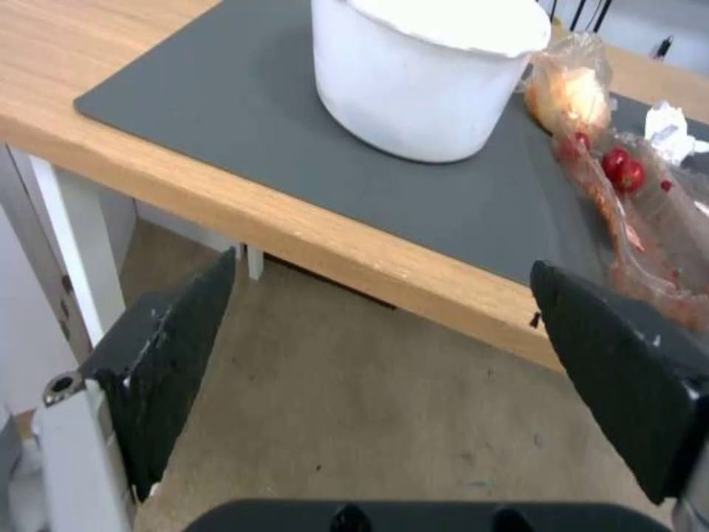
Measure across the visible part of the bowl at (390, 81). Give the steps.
Physical size ≈ 17.8 cm
Edges: (314, 81), (518, 81)
Size in pixels = 518 - 314 = 204 px
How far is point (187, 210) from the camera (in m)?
0.268
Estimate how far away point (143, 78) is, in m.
0.317
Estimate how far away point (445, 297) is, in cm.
24.7
